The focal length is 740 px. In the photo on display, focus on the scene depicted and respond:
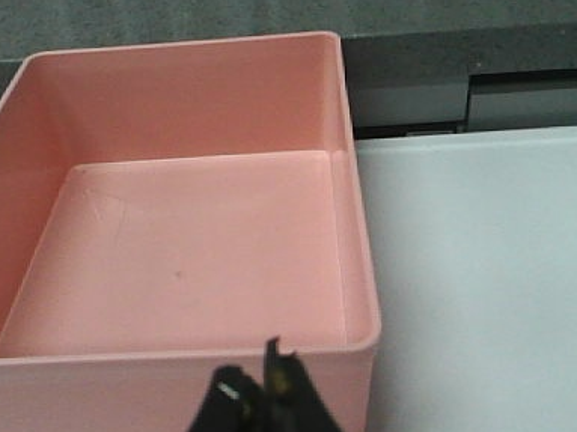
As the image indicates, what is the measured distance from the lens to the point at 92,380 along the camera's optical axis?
12.72 inches

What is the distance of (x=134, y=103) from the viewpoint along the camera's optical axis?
1.908 ft

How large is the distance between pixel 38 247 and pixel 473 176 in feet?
1.081

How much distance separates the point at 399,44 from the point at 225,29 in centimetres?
14.0

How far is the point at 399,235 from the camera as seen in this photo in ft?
1.723

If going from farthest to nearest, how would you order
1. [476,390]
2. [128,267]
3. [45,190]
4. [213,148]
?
[213,148] > [45,190] > [128,267] > [476,390]

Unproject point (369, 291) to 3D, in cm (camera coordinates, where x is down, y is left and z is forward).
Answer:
(3.4, -3.6, 33.5)

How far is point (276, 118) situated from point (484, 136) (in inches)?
6.79

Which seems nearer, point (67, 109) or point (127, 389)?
point (127, 389)

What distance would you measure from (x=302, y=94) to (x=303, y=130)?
33mm

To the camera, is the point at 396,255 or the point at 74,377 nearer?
the point at 74,377

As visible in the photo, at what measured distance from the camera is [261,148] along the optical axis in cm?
60.9

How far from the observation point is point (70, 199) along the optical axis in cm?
57.7

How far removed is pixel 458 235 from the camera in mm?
522

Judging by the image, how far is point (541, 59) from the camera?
581mm

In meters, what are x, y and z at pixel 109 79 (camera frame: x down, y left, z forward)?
(-0.106, 0.139, 0.568)

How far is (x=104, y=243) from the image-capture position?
0.531m

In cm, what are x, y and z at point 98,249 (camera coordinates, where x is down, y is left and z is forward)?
(2.4, 13.6, 52.5)

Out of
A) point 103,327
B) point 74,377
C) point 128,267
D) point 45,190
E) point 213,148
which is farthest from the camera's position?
point 213,148

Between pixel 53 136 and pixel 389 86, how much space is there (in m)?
0.273

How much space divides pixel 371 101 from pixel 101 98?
0.220 m

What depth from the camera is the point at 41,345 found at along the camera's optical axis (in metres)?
0.454
